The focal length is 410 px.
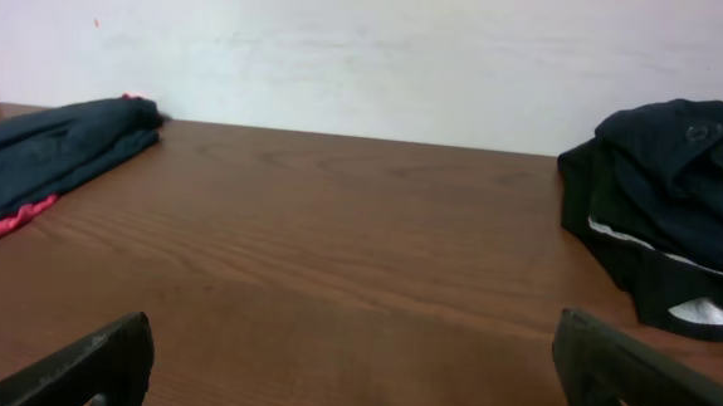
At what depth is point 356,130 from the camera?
2.131 feet

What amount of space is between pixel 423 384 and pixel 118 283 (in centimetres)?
27.9

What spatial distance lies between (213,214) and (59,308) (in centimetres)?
17.0

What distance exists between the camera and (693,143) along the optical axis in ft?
1.137

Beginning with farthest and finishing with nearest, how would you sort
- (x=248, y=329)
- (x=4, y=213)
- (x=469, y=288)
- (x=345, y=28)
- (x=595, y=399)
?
1. (x=345, y=28)
2. (x=4, y=213)
3. (x=469, y=288)
4. (x=248, y=329)
5. (x=595, y=399)

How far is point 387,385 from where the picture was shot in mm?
276

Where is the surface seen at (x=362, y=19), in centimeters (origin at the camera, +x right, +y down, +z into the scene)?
(0.2, -25.5, 56.1)

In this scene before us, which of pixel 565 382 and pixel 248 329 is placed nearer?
pixel 565 382

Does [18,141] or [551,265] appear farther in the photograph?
[18,141]

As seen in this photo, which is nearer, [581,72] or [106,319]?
[106,319]

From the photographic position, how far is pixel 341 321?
32.5 cm

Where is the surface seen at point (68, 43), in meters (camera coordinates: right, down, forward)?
(-0.542, -0.295, 0.725)

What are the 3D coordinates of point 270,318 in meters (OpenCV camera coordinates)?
(-0.073, 0.093, 0.327)

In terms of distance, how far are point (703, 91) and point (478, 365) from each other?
0.458m

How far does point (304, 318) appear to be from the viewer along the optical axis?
1.071 feet

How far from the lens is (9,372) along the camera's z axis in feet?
0.934

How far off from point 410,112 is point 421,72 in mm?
62

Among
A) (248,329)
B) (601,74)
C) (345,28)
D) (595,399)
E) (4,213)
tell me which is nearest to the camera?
(595,399)

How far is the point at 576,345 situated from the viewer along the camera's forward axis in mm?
86

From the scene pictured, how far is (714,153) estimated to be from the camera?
1.197ft

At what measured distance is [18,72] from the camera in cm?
79.8

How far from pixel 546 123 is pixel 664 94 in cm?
13.5

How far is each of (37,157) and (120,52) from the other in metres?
0.287
